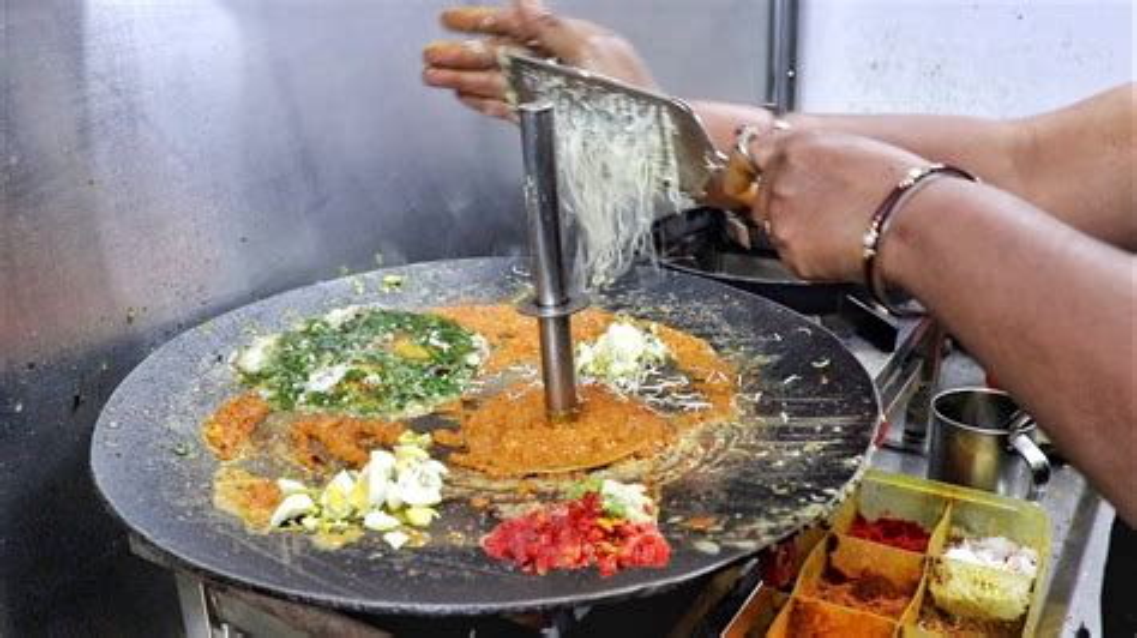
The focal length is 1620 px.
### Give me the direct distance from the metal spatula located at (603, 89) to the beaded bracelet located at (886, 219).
around 24.3 centimeters

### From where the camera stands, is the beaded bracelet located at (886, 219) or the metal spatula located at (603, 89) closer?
the beaded bracelet

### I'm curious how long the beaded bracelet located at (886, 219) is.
around 7.6 centimeters

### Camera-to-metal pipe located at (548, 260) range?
around 107.2 centimeters

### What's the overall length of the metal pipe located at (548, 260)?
around 20.9 centimeters

